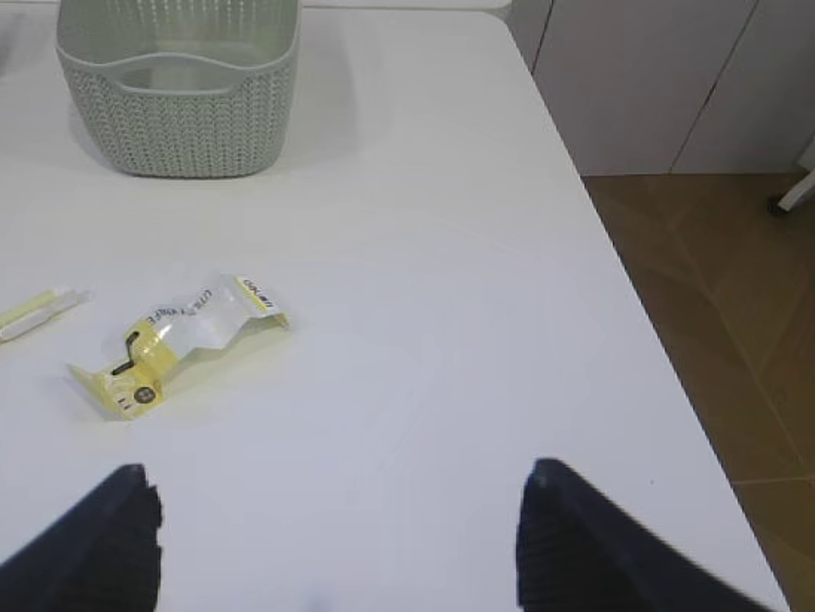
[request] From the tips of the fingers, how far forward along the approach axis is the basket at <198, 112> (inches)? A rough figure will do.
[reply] 15 inches
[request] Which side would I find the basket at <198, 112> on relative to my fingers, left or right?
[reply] Left
